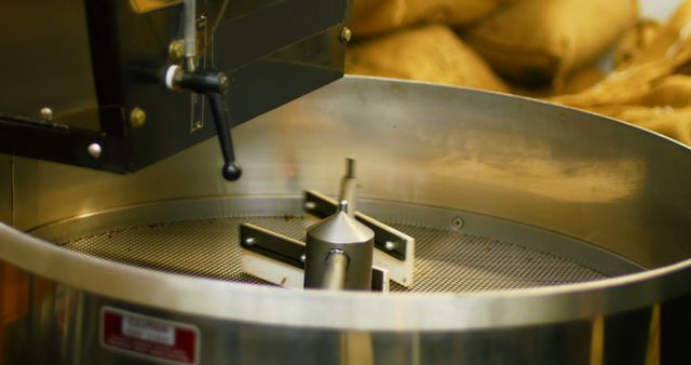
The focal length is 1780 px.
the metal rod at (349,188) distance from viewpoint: 2.89 m.
